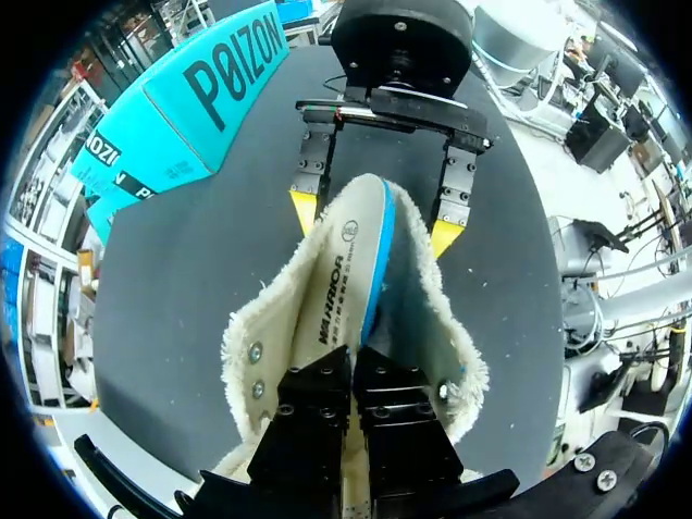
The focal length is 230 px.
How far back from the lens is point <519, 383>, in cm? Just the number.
13.0
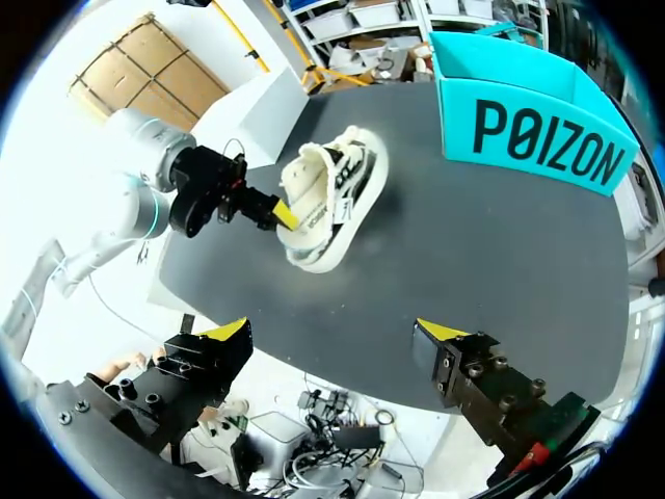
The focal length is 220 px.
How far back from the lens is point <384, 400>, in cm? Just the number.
22.4
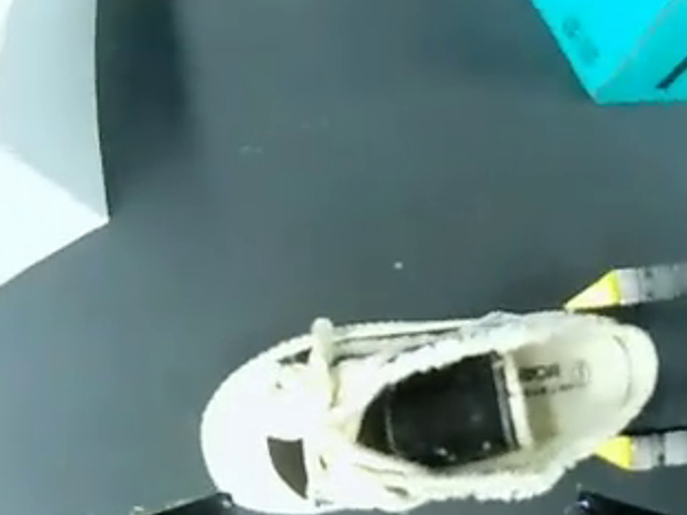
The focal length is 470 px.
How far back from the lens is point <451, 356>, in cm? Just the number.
19.3
